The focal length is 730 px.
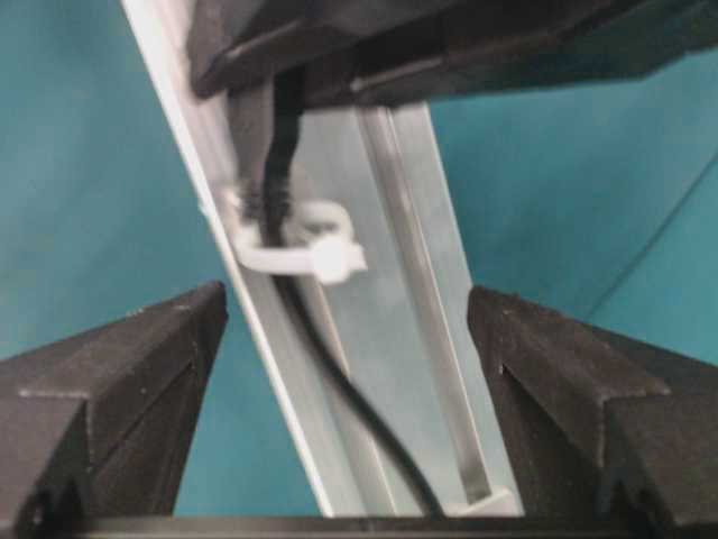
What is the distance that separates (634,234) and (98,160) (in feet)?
0.567

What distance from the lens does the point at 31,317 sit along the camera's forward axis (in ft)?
0.649

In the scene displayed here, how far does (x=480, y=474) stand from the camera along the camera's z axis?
9.43 inches

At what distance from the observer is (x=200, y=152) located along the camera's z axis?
17.3 cm

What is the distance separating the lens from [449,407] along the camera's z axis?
22.8 cm

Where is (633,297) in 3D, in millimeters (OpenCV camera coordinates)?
(98, 6, 257)

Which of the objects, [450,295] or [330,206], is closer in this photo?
[330,206]

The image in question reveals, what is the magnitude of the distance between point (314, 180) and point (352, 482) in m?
0.095

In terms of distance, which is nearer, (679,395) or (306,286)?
(679,395)

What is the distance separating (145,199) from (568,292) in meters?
0.141

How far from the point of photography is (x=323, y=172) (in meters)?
0.189

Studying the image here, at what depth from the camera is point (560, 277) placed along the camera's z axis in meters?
0.245

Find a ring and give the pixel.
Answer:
[293,248]

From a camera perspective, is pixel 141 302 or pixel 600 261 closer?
pixel 141 302

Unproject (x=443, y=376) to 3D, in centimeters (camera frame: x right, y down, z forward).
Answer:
(2.7, 3.0, 22.4)

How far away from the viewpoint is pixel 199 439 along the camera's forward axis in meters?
0.224

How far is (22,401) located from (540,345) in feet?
0.242

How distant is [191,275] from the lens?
20.7 cm
